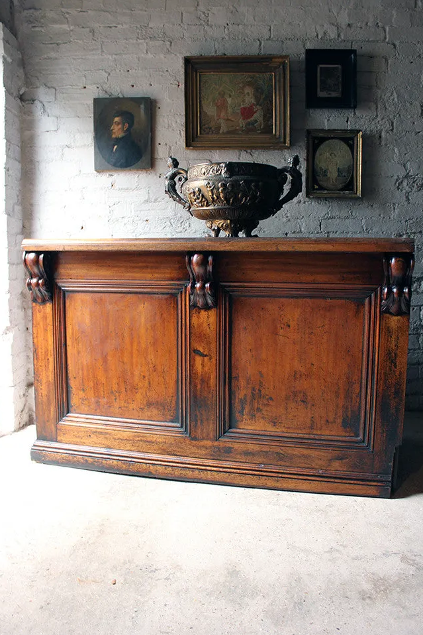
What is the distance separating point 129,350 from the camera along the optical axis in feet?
6.97

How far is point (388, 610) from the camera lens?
133cm

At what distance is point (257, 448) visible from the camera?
2.02 meters

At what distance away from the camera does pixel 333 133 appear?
2.89m

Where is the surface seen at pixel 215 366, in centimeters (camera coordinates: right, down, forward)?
(2, 20, 203)

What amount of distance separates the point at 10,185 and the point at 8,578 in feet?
6.94

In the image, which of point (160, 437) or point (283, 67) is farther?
point (283, 67)

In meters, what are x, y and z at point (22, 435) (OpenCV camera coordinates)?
(-1.05, 0.66, 2.71)

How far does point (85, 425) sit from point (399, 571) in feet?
4.51

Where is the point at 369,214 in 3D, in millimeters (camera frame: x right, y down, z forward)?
(965, -628, 2946)

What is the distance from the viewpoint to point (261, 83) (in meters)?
2.88

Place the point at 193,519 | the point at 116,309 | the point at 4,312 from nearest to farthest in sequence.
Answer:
the point at 193,519
the point at 116,309
the point at 4,312

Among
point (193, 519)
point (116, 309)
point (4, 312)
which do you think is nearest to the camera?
point (193, 519)

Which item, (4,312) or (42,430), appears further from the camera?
(4,312)

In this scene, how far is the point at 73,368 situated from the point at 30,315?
3.12 ft

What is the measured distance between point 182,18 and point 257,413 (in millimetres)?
2388

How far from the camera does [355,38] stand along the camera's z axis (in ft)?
9.39

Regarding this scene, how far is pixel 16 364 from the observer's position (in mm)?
2832

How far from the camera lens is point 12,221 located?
9.20 feet

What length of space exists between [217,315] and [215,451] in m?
0.58

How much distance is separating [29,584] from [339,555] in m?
0.96

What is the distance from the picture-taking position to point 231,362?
203 centimetres

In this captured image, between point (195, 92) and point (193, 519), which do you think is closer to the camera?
point (193, 519)
